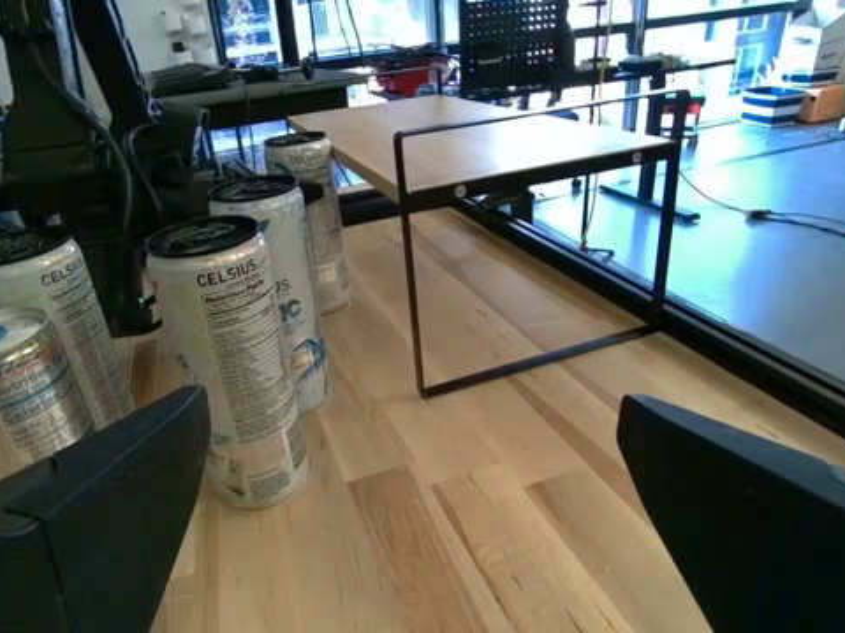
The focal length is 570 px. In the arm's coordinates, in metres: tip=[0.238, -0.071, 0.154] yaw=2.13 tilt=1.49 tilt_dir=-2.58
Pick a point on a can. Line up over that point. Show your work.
Can: at (208, 254)
Spot straight below the gripper: below the image
Error right in the image ≈ -0.085 m
Error up in the image ≈ 0.150 m
Image right, in the arm's axes = (cos(yaw), sin(yaw)) = (cos(2.13), sin(2.13)) = (-0.531, 0.848)
Image up, in the arm's axes = (-sin(yaw), cos(yaw)) = (-0.848, -0.531)
Move = error right × image right + error up × image up = -0.085 × (-0.531, 0.848) + 0.150 × (-0.848, -0.531) = (-0.082, -0.152) m
Goal = tip + move = (0.238, -0.071) + (-0.082, -0.152) = (0.156, -0.223) m
Length of the move = √((-0.082)² + (-0.152)²) = 0.173 m
Lined up before the move (within 0.02 m)? 0.173 ≥ 0.02, so no
